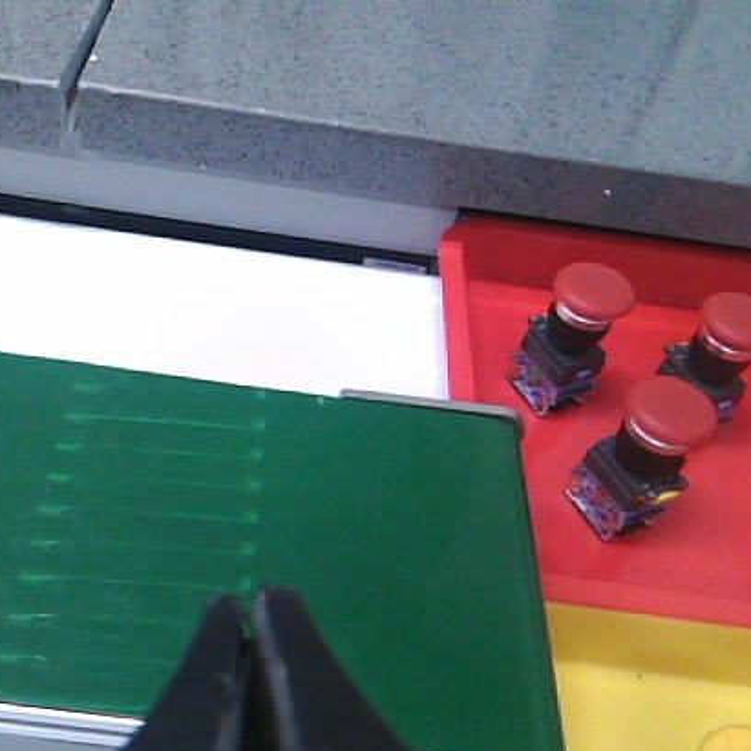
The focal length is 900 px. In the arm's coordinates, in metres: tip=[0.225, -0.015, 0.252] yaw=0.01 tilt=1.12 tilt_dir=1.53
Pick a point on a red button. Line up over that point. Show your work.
Red button: at (739, 320)
Going straight down, the gripper lands: below the picture
Gap right in the picture ~ 0.240 m
Gap up in the picture ~ 0.265 m
Picture right, in the arm's axes = (cos(yaw), sin(yaw)) = (cos(0.01), sin(0.01)) = (1.000, 0.010)
Picture up, in the arm's axes = (-sin(yaw), cos(yaw)) = (-0.010, 1.000)
Move = gap right * picture right + gap up * picture up = 0.240 * (1.000, 0.010) + 0.265 * (-0.010, 1.000) = (0.237, 0.267) m
Target = tip + move = (0.225, -0.015) + (0.237, 0.267) = (0.462, 0.252) m
Length of the move = sqrt(0.237**2 + 0.267**2) = 0.357 m
Lined up already (within 0.02 m)? 0.357 >= 0.02, so no
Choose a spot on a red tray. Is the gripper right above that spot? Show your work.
Red tray: at (739, 552)
Going straight down, the gripper lands: below the picture
Gap right in the picture ~ 0.248 m
Gap up in the picture ~ 0.189 m
Picture right, in the arm's axes = (cos(yaw), sin(yaw)) = (cos(0.01), sin(0.01)) = (1.000, 0.010)
Picture up, in the arm's axes = (-sin(yaw), cos(yaw)) = (-0.010, 1.000)
Move = gap right * picture right + gap up * picture up = 0.248 * (1.000, 0.010) + 0.189 * (-0.010, 1.000) = (0.246, 0.191) m
Target = tip + move = (0.225, -0.015) + (0.246, 0.191) = (0.471, 0.176) m
Length of the move = sqrt(0.246**2 + 0.191**2) = 0.311 m
Lined up (within 0.02 m)? 0.311 >= 0.02, so no
